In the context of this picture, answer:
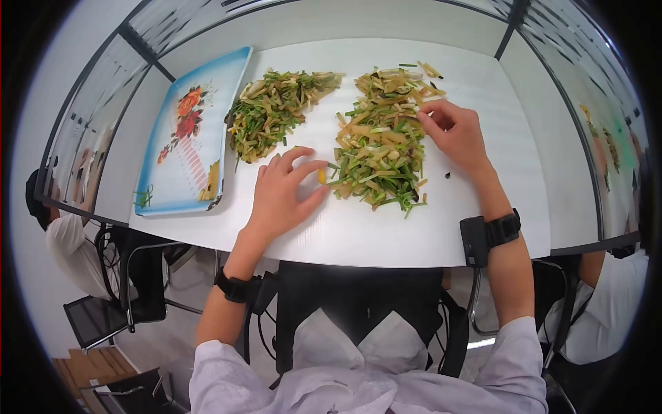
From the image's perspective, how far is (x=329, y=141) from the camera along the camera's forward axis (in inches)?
12.98

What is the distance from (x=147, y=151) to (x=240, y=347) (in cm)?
55.8

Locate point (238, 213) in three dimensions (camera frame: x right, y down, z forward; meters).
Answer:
(-0.157, 0.020, 0.331)

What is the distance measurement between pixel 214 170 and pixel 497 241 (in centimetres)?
48.0

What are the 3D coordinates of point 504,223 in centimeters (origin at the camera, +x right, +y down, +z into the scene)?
(23.1, 2.9, 21.3)

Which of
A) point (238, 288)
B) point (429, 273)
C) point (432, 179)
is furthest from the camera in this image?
point (429, 273)

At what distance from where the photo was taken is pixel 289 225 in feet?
0.92

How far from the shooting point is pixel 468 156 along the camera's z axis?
9.27 inches

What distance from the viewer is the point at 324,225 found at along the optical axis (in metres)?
0.30

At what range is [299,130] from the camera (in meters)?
0.35

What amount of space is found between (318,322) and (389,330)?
0.16 metres

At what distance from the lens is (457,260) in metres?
0.27

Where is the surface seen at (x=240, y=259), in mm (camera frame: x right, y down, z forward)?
(-126, 78, 264)

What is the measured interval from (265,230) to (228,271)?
0.08 metres

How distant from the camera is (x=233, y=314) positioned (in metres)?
0.25

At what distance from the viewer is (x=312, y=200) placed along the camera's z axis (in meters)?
0.29

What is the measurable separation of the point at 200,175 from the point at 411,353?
0.59 metres

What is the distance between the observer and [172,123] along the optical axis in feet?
1.40

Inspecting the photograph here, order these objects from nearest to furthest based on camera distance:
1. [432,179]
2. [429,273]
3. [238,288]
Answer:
[238,288] → [432,179] → [429,273]

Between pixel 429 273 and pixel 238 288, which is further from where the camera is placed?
pixel 429 273

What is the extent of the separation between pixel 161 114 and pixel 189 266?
43.80 inches
